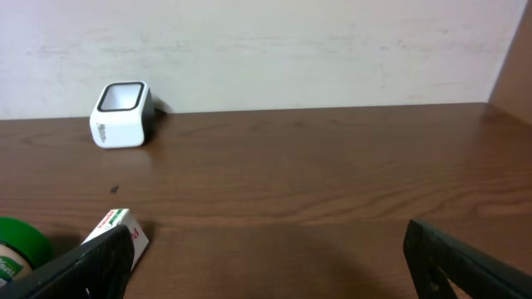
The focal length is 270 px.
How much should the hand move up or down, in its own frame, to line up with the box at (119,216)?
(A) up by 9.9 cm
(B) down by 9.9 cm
B
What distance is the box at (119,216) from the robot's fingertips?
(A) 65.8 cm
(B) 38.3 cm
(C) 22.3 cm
C
